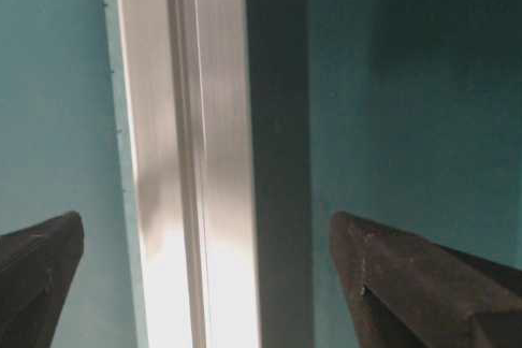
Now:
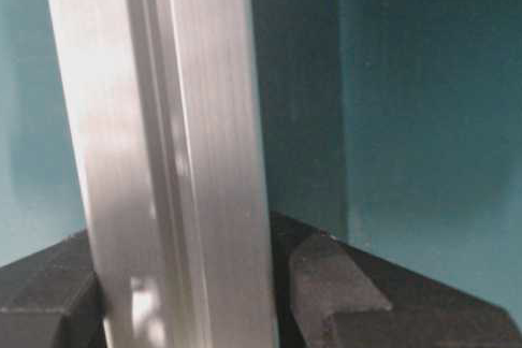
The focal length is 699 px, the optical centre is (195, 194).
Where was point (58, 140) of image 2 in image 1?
[101, 133]
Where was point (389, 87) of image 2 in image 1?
[343, 105]
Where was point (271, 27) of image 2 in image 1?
[260, 58]
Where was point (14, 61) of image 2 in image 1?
[74, 74]
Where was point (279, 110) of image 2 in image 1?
[264, 118]
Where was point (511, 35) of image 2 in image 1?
[429, 72]
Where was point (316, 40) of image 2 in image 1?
[292, 69]
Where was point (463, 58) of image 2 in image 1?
[395, 86]
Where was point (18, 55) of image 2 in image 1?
[77, 70]
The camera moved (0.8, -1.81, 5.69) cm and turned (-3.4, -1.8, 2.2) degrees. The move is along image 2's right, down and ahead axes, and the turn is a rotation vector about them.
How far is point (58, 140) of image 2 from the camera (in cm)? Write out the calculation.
Same point in image 1: (101, 133)
Lens distortion: small
Corrected for the turn = (101, 133) rotated by (3.4, 1.8, -2.2) degrees = (120, 95)
Shift in x = 120 − 58 = 62 px
Pixels from centre = 120 − 195 = -75 px
Depth = (focal length × move right − pixels from centre × move ahead) ÷ shift = (699 × 0.8 − (-75) × 5.69) ÷ 62 = (559.2 − (-426.75)) ÷ 62 = 985.95 ÷ 62 = 15.9 cm
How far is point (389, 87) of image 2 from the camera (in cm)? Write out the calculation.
Same point in image 1: (343, 105)
Lens distortion: small
Corrected for the turn = (343, 105) rotated by (3.4, 1.8, -2.2) degrees = (363, 56)
Shift in y = 56 − 87 = -31 px
Pixels from centre = 56 − 194 = -138 px
Depth = (focal length × move down − pixels from centre × move ahead) ÷ shift = (699 × (-1.81) − (-138) × 5.69) ÷ (-31) = (-1265.19 − (-785.22)) ÷ (-31) = -479.97 ÷ (-31) = 15.5 cm
